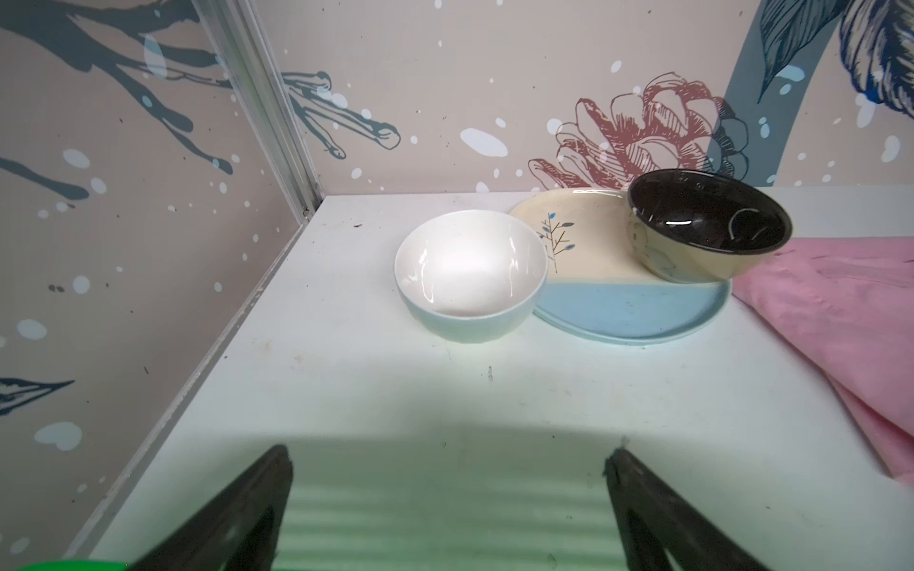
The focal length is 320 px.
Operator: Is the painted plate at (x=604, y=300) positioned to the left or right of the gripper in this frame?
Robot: right
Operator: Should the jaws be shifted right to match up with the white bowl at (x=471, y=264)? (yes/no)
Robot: Yes.
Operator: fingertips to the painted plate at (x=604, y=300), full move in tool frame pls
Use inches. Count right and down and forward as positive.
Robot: (5.3, 2.1, 7.1)
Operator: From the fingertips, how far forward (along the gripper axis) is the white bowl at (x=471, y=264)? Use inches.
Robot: 8.5
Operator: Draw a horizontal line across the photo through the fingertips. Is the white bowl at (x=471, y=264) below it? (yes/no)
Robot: No.
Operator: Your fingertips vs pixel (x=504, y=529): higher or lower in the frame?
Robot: Higher.
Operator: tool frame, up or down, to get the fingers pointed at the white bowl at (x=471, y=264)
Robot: down
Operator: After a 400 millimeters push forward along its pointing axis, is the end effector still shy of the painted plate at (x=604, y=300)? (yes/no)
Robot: No.
